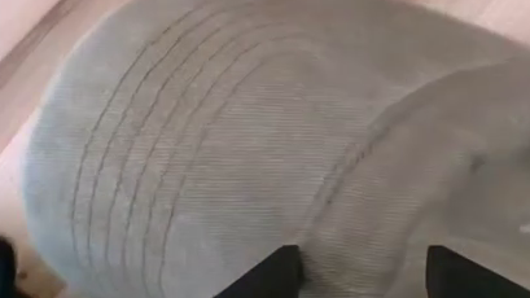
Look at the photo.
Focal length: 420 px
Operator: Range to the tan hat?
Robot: 4.6 in
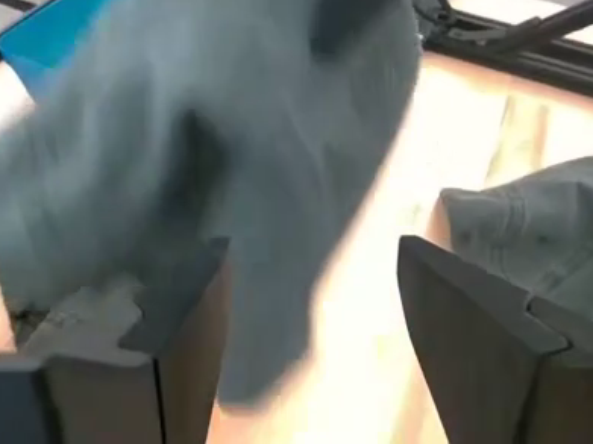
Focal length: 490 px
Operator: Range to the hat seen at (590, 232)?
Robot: 14.9 in
